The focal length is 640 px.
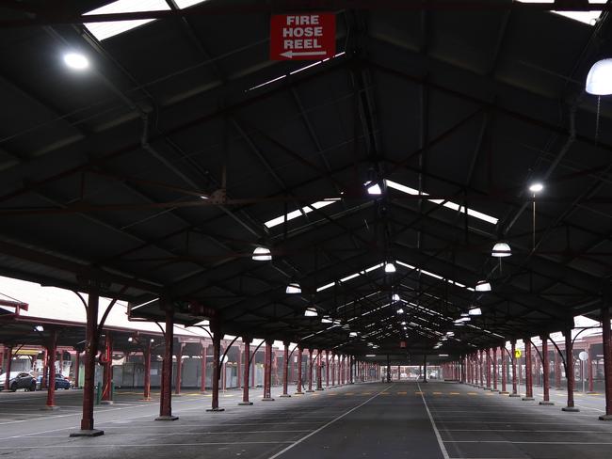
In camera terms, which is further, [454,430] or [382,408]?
[382,408]

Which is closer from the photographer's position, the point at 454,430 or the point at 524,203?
the point at 524,203

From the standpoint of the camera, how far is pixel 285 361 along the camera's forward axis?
54.4 metres

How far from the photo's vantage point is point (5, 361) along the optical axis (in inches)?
2844

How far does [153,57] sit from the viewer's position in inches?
513

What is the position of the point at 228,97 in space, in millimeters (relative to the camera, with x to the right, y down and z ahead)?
(-1903, -3240, 15609)

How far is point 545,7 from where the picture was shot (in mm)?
7387

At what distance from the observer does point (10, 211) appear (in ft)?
49.9

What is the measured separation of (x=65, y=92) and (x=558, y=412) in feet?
105

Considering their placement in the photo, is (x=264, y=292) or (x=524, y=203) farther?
(x=264, y=292)

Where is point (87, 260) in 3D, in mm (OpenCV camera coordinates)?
(-7703, 1077, 22422)

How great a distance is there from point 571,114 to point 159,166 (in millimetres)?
10374

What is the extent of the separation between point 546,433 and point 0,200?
20013 mm

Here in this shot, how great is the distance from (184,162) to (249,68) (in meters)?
3.80

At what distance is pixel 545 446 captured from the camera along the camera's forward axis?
1950cm

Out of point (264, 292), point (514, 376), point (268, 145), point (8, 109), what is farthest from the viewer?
point (514, 376)

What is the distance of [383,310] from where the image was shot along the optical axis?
5397cm

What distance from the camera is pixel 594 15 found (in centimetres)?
1142

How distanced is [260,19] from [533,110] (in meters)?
6.88

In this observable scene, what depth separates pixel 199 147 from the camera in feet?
56.1

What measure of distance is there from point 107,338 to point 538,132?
117 ft

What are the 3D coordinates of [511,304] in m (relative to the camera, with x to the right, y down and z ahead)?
(13.22, 4.81, 40.94)

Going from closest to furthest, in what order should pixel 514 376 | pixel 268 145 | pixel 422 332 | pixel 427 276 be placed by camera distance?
pixel 268 145 < pixel 427 276 < pixel 514 376 < pixel 422 332
